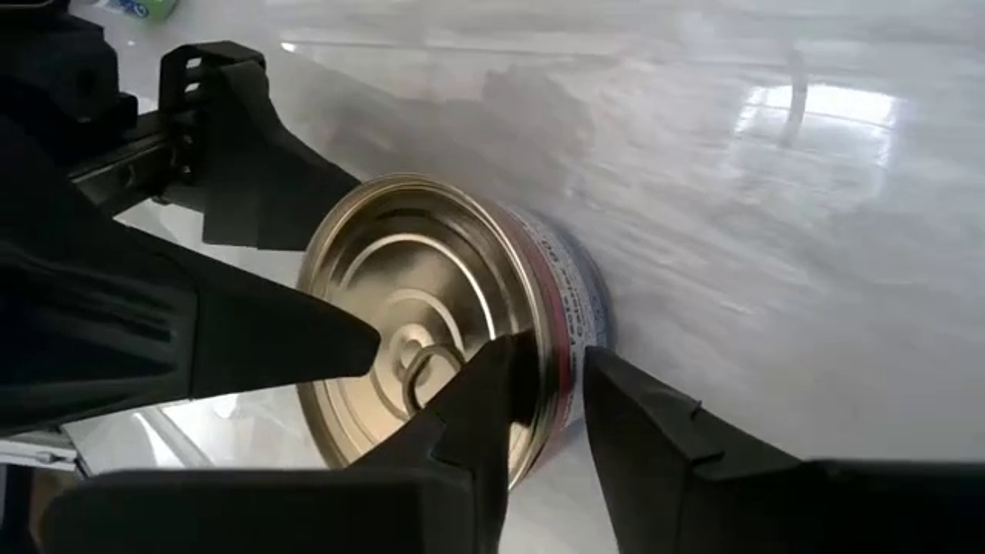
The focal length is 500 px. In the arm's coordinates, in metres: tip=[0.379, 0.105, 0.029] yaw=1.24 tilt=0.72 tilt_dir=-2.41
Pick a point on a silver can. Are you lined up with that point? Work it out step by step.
Silver can: at (453, 270)
Going straight down, the gripper lands at: (548, 362)
Gap right in the picture: about -0.018 m
Gap up in the picture: about 0.020 m
Picture right, in the arm's axes = (cos(yaw), sin(yaw)) = (cos(1.24), sin(1.24)) = (0.325, 0.946)
Picture up, in the arm's axes = (-sin(yaw), cos(yaw)) = (-0.946, 0.325)
Move = gap right * picture right + gap up * picture up = -0.018 * (0.325, 0.946) + 0.020 * (-0.946, 0.325) = (-0.025, -0.011) m
New position = tip + move = (0.379, 0.105) + (-0.025, -0.011) = (0.354, 0.094) m
Length of the move = sqrt((-0.025)^2 + (-0.011)^2) = 0.027 m
Lined up (within 0.02 m)? 0.027 >= 0.02, so no
